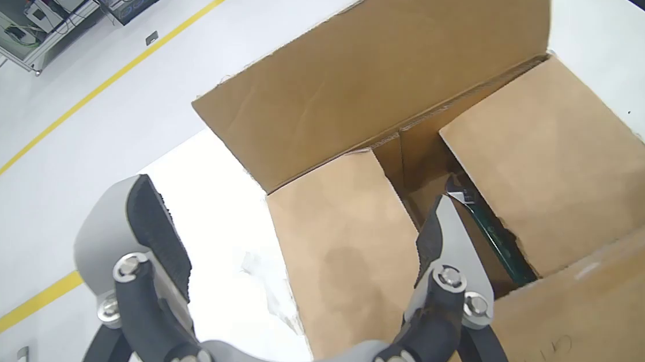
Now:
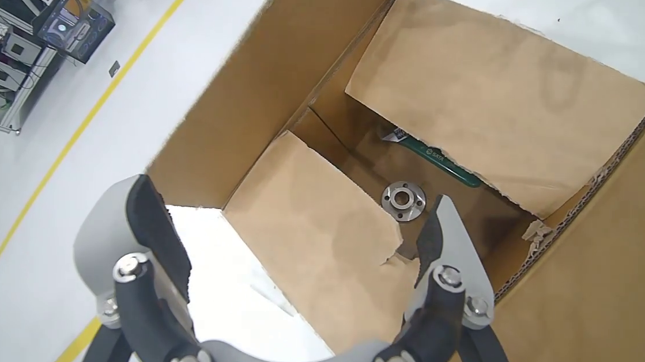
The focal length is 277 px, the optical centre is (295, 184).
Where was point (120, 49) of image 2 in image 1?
[163, 21]
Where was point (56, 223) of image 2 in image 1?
[51, 172]
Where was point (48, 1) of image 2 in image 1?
out of view
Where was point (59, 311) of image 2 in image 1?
[29, 261]
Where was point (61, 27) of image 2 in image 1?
out of view
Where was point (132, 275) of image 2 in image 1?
on the gripper
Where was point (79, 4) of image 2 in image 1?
out of view
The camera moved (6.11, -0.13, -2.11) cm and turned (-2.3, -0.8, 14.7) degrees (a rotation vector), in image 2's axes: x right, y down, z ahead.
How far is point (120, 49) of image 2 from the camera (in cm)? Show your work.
In image 1: (163, 21)
Lens distortion: too large to triangulate
Estimated depth ≈ 212.6 cm
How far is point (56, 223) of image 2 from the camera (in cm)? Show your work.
In image 1: (51, 172)
Lens distortion: too large to triangulate
Estimated depth ≈ 196.5 cm
